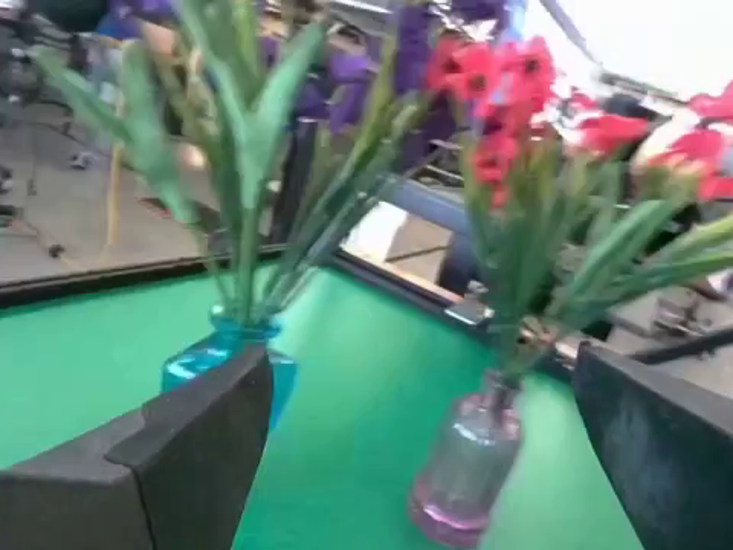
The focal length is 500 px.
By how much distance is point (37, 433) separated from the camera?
35.1 centimetres

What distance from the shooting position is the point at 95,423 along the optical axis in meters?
0.377

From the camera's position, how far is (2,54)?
2.949 m

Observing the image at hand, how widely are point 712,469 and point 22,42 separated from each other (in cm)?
379.8

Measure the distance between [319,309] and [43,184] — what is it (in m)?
3.425

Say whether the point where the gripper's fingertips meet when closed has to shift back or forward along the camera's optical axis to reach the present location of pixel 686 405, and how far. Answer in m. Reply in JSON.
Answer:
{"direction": "back", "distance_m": 0.036}

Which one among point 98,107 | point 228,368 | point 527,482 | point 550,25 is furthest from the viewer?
point 550,25

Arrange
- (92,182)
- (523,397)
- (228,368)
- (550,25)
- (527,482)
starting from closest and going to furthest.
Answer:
(228,368)
(527,482)
(523,397)
(550,25)
(92,182)

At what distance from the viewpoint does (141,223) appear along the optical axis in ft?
10.624

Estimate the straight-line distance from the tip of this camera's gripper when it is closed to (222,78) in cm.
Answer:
18.2

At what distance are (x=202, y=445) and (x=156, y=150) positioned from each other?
0.748 feet

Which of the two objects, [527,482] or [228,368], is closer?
[228,368]

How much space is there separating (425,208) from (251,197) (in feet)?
2.816

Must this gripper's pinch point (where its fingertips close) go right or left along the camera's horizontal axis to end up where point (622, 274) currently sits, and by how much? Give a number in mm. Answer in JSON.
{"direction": "right", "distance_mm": 136}

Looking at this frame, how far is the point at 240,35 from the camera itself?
0.230 m

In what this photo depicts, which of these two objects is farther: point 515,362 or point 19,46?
point 19,46

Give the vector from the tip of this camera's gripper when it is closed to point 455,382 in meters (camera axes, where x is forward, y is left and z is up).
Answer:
(0.515, -0.100, -0.117)

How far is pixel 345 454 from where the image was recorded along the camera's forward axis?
431mm

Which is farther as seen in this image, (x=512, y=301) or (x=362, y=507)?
(x=362, y=507)

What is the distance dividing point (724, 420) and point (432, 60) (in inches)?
9.85

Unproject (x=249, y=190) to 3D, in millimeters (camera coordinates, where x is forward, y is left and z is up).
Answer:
(265, 62, 45)

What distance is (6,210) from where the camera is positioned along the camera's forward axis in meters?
2.790

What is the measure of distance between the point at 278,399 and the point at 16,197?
338.9 centimetres

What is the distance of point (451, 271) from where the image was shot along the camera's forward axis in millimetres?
1087

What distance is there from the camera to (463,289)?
3.516 ft

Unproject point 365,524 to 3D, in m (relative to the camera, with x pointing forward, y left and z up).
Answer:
(0.363, 0.000, -0.185)

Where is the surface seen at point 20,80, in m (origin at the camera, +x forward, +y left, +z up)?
(3.271, 2.243, 1.264)
